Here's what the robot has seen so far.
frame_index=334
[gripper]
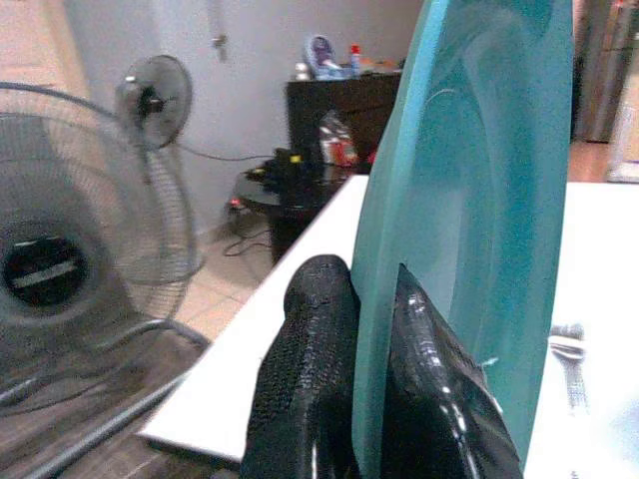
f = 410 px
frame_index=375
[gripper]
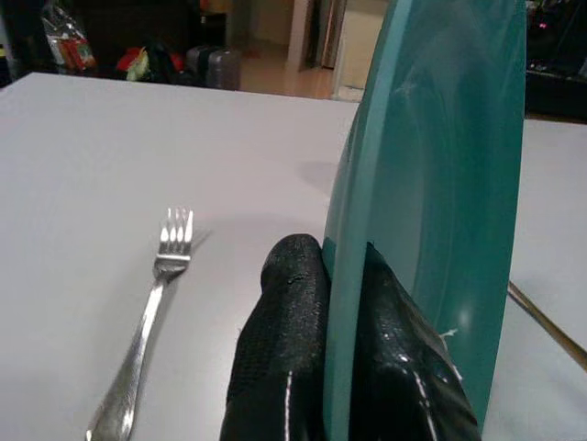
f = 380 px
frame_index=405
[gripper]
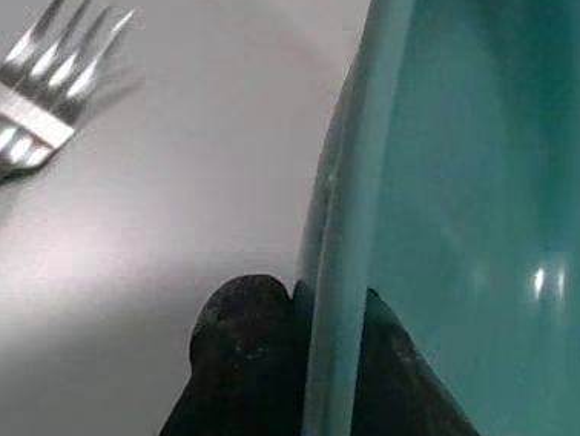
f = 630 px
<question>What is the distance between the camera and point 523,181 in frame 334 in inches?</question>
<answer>Roughly 7.2 in.</answer>
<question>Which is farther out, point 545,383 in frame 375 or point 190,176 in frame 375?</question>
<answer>Point 190,176 in frame 375, I'd say.</answer>
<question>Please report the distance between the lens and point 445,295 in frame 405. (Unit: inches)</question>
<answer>Roughly 6.7 in.</answer>
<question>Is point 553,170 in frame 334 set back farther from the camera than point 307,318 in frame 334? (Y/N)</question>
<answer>Y</answer>
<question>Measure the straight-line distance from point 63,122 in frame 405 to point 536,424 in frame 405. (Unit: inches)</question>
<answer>Best guess: 7.1 in.</answer>
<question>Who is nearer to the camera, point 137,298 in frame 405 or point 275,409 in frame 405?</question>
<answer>Point 275,409 in frame 405.</answer>
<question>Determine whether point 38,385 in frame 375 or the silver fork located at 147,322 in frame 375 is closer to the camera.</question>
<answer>point 38,385 in frame 375</answer>
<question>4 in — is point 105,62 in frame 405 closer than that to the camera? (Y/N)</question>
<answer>N</answer>
